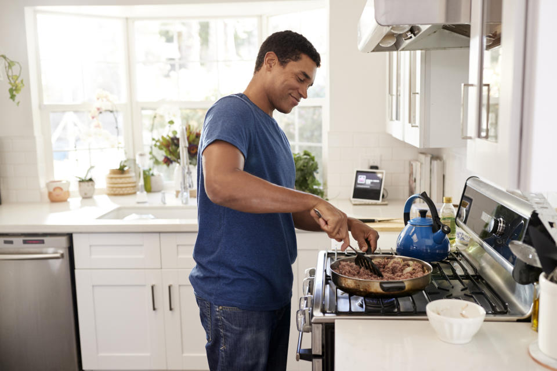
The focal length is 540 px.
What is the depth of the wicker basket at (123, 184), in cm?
379.3
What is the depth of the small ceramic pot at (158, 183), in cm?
392.8
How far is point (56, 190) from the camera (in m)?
3.623
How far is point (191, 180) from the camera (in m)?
3.662
